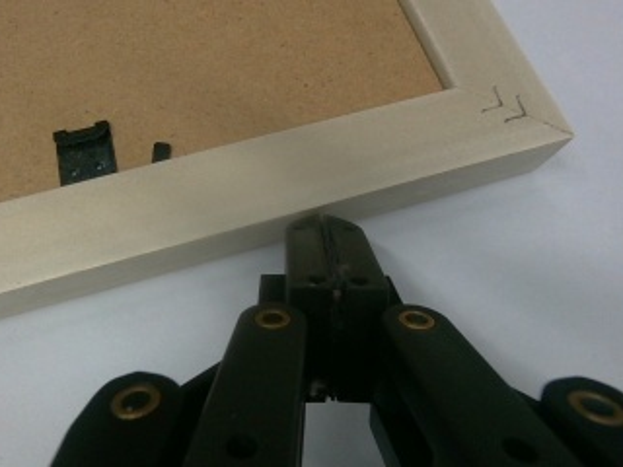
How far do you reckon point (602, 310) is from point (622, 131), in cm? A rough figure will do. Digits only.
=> 7
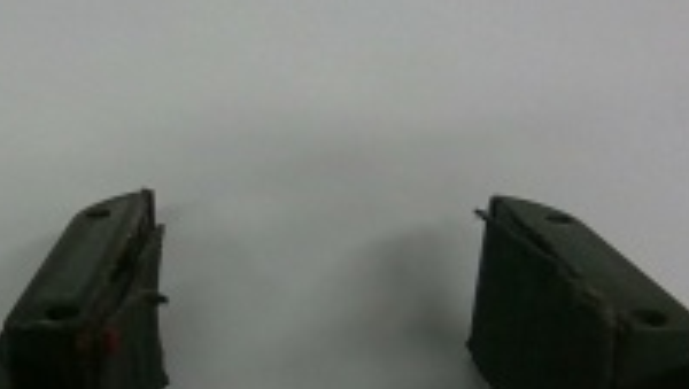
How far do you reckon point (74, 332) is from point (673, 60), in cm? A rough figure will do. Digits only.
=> 15
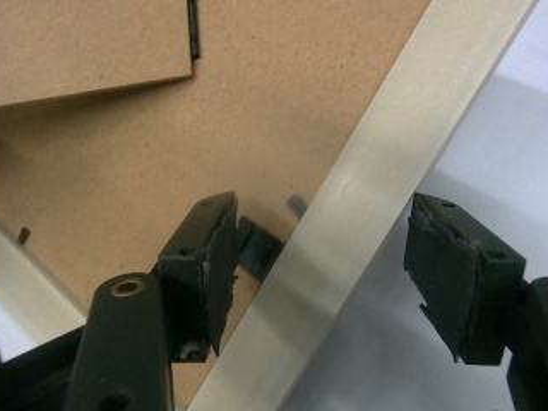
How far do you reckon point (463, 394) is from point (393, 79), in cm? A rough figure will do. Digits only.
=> 11
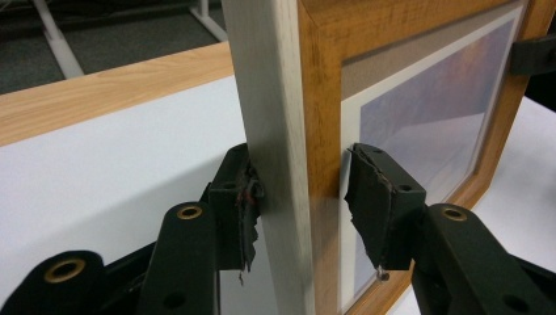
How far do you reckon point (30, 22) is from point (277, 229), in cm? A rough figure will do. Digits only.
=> 184
